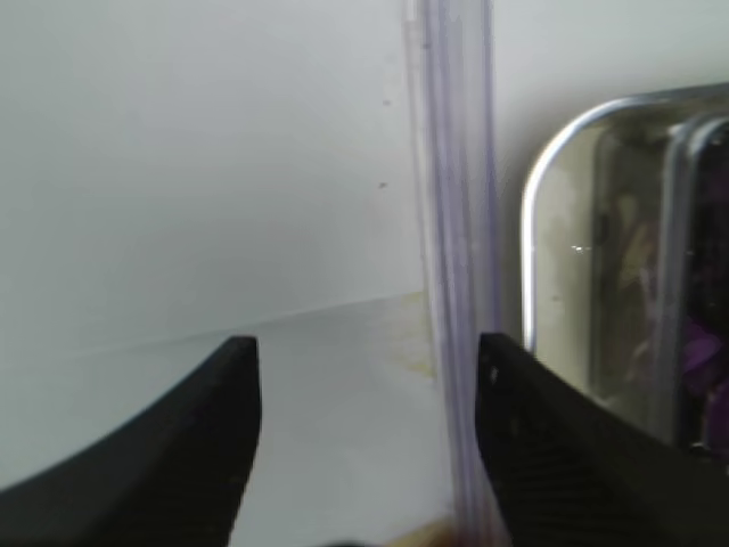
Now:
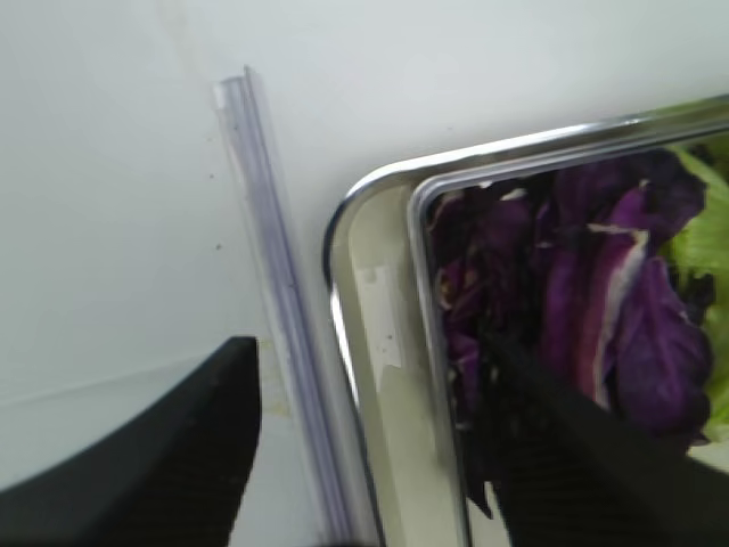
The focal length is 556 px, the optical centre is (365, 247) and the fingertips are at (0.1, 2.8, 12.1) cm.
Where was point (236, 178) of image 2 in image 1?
[414, 107]
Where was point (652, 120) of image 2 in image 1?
out of view
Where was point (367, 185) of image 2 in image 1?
[596, 117]
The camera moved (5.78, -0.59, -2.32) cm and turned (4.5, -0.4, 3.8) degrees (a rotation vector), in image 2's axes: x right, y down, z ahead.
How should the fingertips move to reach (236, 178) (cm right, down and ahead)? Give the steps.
Same point in image 1: (414, 107)
Lens distortion: small
Corrected for the turn = (414, 107) rotated by (-4.5, 0.4, -3.8) degrees = (409, 150)
Shift in x = 409 - 236 = 173 px
Pixels from centre = 409 - 365 = 44 px
Depth = (focal length * move right - pixels from centre * move ahead) / shift = (556 * 5.78 - 44 * (-2.32)) / 173 = (3213.68 - (-102.08)) / 173 = 3315.76 / 173 = 19.2 cm
Right of the camera = (x - centre x) * depth / focal length = (236 - 365) * 19.2 / 556 = -4.5 cm
Down from the camera = (y - centre y) * depth / focal length = (178 - 247) * 19.2 / 556 = -2.4 cm
Offset = (right, down, depth) - fingertips = (-4.5, -2.4, 19.2) - (0.1, 2.8, 12.1) = (-4.6, -5.2, 7.1) cm
Between the fingers? no
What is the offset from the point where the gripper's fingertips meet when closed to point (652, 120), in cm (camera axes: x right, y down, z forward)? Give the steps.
Same point in image 1: out of view, so can't triangulate
Estimated depth: about 18.1 cm
Right of the camera = (x - centre x) * depth / focal length = (652 - 365) * 18.1 / 556 = 9.3 cm
Down from the camera = (y - centre y) * depth / focal length = (120 - 247) * 18.1 / 556 = -4.1 cm
Offset = (right, down, depth) - fingertips = (9.3, -4.1, 18.1) - (0.1, 2.8, 12.1) = (9.2, -6.9, 6.0) cm
Between the fingers? no
